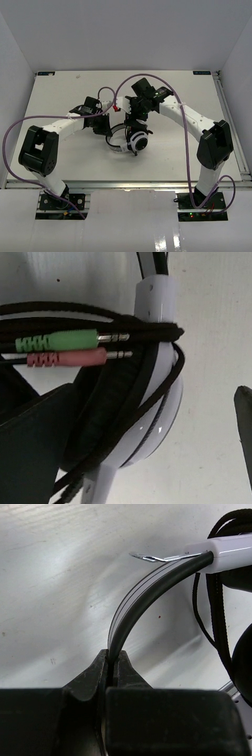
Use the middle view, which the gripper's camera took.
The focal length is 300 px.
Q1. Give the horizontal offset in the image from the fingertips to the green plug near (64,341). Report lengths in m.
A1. Left by 0.042 m.

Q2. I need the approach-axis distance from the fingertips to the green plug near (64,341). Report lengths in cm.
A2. 1.4 cm.

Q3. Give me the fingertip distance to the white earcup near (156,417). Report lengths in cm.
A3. 1.9 cm.

